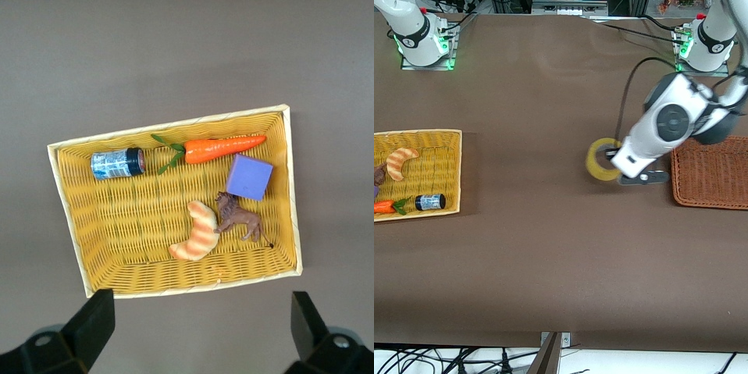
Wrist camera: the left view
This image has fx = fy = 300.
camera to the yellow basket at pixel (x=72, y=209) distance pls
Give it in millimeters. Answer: The yellow basket at pixel (x=72, y=209) sits about 512mm away.
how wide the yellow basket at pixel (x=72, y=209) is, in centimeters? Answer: 38.3cm, roughly.
